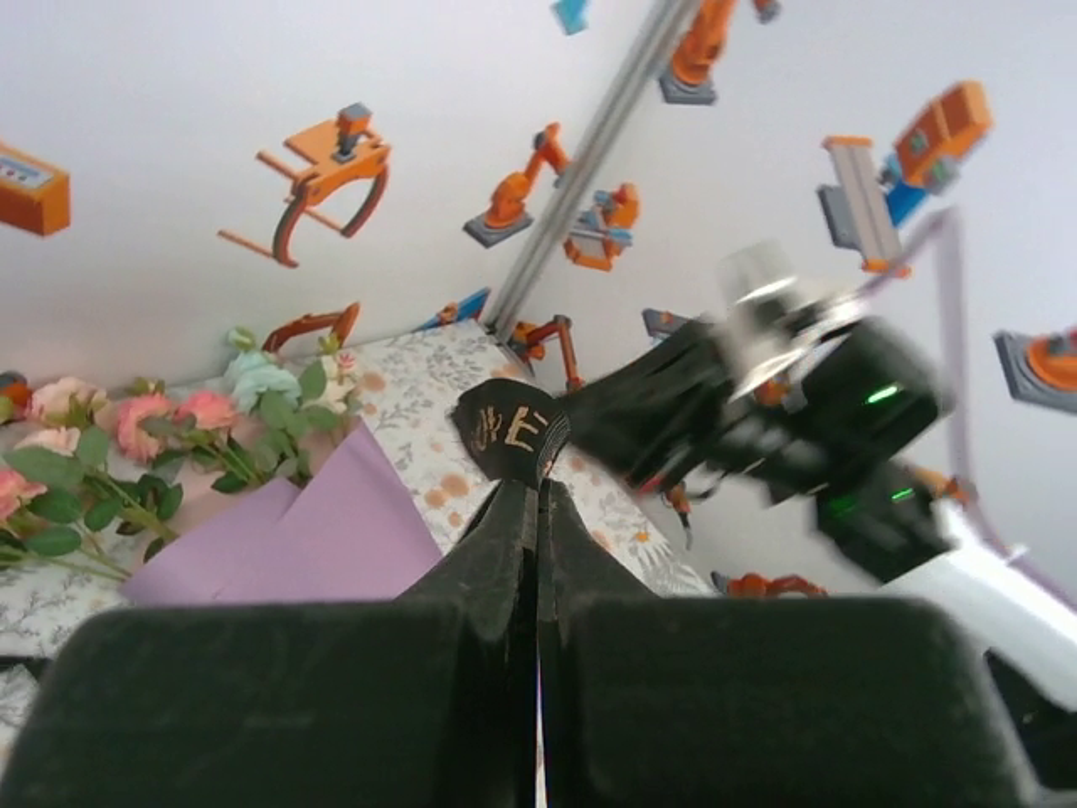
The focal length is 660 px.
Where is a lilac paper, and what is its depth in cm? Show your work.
Position in the image: (196, 564)
Opposite edges: (197, 527), (237, 572)
Apparent size = √((237 − 197)² + (572 − 527)²) = 60 px
Actual size ≈ 6.0 cm
Distance from the camera = focal length × actual size ÷ apparent size = 660 × 6.0 ÷ 60 = 66.0 cm
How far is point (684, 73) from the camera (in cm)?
89.2
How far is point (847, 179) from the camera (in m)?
0.79
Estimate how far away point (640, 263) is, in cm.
100.9
